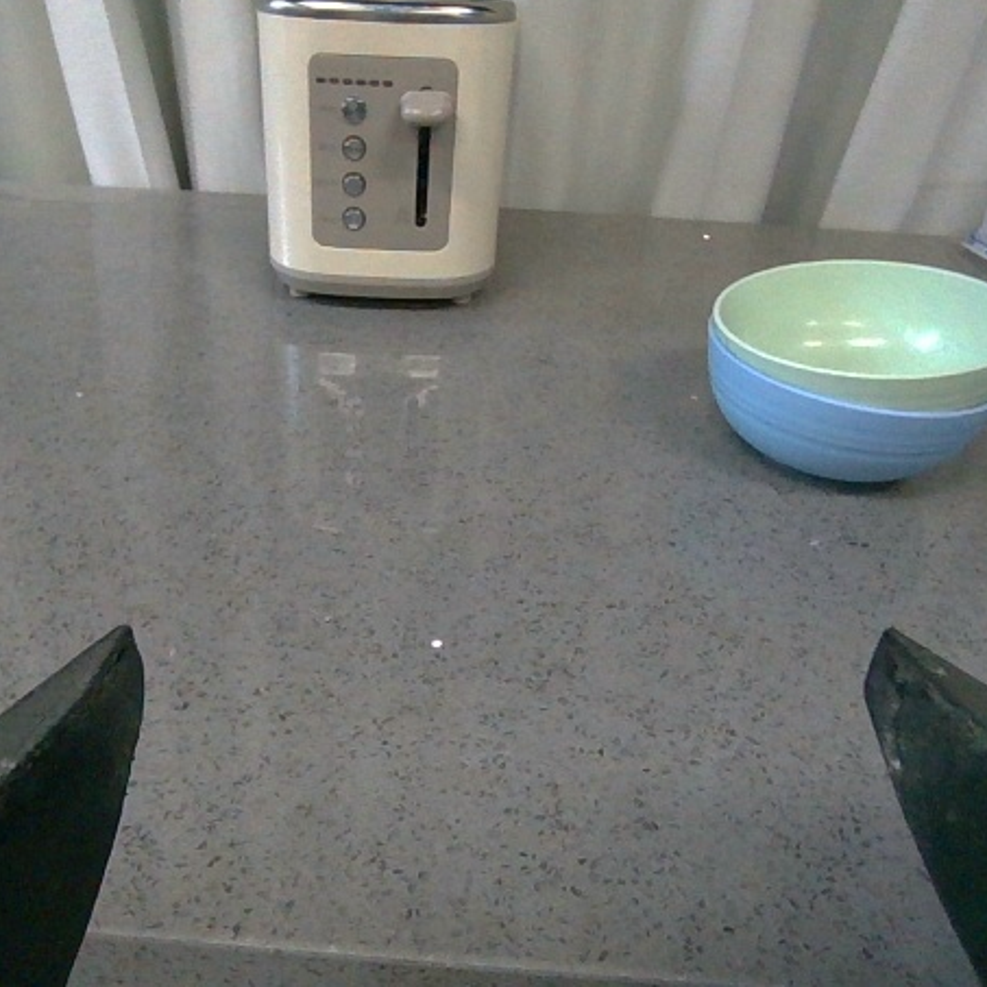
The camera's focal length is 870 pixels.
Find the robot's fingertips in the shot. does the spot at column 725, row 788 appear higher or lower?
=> lower
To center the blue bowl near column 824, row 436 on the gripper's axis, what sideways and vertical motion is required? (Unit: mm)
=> right 169 mm, down 104 mm
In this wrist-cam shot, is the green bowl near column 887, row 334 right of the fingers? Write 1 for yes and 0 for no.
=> 1
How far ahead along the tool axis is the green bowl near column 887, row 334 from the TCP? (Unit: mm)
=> approximately 355 mm
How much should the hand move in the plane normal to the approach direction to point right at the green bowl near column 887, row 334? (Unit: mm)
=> right 241 mm, down 93 mm
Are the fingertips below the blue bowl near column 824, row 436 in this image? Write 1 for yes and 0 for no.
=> 1
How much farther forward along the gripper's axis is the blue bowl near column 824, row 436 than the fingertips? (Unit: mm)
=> approximately 257 mm
